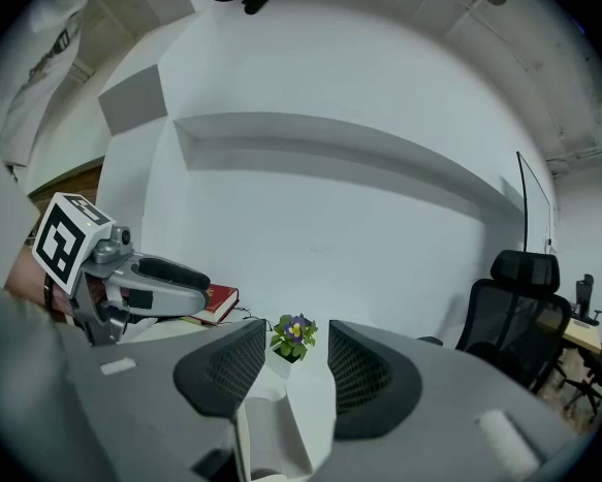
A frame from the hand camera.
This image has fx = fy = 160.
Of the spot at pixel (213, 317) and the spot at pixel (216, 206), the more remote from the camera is the spot at pixel (216, 206).
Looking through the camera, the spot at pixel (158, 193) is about 412 millimeters away.
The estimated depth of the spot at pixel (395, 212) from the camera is 581 millimeters.
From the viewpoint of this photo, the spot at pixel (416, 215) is 584 millimeters away.
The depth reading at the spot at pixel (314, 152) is 559 millimeters.
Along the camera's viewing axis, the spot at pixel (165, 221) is 466 millimeters out.
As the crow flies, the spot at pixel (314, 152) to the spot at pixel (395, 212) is 403 millimeters.
